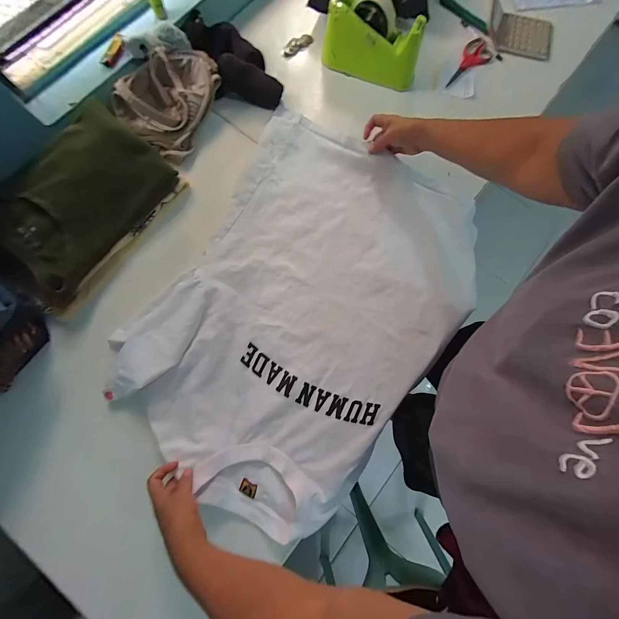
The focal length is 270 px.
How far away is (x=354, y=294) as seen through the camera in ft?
1.707

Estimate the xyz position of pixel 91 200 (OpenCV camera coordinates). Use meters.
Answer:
(-0.373, -0.186, 0.469)

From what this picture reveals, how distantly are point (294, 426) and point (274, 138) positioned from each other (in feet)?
1.837

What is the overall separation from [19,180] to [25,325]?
0.809ft

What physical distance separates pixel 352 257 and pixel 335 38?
45.1 centimetres

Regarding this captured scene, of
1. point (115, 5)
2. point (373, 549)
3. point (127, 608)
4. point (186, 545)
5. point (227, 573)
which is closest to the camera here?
point (227, 573)

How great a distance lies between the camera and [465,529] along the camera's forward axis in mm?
188

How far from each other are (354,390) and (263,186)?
42.9 cm

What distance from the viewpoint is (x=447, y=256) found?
1.730 ft

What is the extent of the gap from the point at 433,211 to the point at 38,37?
813 mm

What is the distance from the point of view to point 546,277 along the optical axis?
10.85 inches

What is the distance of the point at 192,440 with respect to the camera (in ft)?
1.473

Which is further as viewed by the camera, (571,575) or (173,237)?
(173,237)

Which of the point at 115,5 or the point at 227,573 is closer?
the point at 227,573

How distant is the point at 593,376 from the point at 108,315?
642 millimetres

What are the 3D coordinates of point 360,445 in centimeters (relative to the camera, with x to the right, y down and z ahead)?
(8.9, 23.7, 47.6)

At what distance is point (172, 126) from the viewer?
1.762 feet

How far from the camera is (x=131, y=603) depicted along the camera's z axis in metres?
0.434

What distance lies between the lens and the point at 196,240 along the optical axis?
52.2 centimetres

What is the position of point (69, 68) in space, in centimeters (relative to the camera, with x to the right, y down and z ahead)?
(-45.2, -45.5, 51.6)

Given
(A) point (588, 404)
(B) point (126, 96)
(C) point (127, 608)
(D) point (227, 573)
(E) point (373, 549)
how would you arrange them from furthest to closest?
1. (E) point (373, 549)
2. (B) point (126, 96)
3. (C) point (127, 608)
4. (D) point (227, 573)
5. (A) point (588, 404)

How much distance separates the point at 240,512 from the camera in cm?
44.4

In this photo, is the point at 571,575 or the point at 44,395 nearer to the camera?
the point at 571,575
